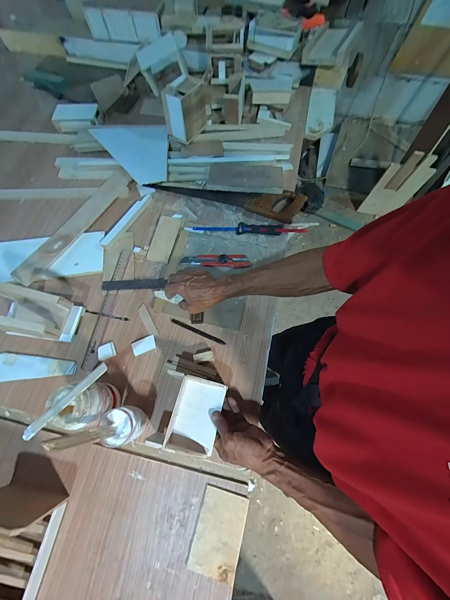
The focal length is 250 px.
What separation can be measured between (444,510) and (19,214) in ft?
3.211

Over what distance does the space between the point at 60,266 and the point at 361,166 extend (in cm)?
181.0

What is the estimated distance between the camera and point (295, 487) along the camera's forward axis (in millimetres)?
361

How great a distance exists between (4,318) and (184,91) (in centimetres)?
69.2

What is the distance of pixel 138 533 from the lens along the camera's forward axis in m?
0.446

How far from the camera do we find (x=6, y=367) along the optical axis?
0.546m

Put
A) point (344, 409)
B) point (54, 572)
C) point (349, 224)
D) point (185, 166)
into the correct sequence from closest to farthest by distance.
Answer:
1. point (344, 409)
2. point (54, 572)
3. point (185, 166)
4. point (349, 224)

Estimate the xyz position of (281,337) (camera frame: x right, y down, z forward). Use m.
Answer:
(0.183, 0.119, 0.795)

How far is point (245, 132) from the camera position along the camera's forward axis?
778mm

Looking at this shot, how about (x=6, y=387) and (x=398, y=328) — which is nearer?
(x=398, y=328)

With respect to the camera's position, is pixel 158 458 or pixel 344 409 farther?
pixel 158 458

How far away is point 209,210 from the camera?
70.9 cm

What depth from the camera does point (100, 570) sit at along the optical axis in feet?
1.395

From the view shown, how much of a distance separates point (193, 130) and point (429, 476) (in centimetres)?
86.8

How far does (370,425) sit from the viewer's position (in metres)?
0.235

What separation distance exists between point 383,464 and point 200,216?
2.116ft

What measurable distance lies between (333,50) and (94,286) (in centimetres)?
104.8

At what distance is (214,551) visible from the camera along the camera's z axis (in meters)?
0.432

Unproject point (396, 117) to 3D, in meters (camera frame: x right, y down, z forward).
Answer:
(1.023, -1.088, 1.477)

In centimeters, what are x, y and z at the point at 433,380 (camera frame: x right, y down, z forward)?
(15.7, 6.1, 18.6)

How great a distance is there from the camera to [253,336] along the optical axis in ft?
1.876

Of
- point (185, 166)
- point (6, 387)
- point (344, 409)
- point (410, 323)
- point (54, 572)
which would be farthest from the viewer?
point (185, 166)

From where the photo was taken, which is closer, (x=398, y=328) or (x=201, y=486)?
(x=398, y=328)
